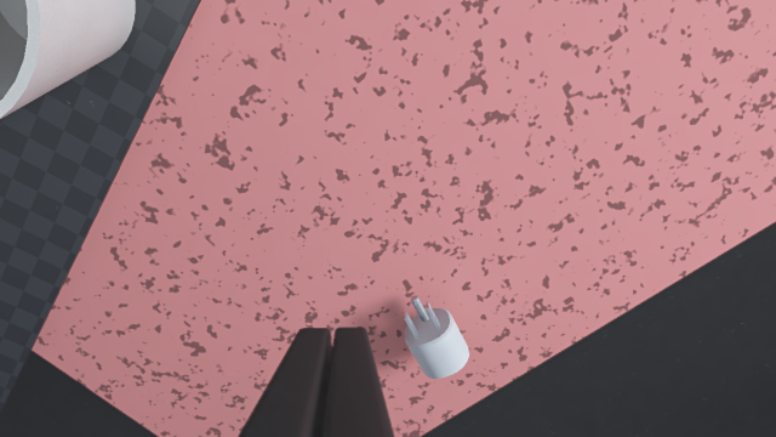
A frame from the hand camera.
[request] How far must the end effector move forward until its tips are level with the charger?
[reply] 12 cm
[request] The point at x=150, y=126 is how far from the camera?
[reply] 22 cm
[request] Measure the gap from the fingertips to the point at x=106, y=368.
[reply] 24 cm
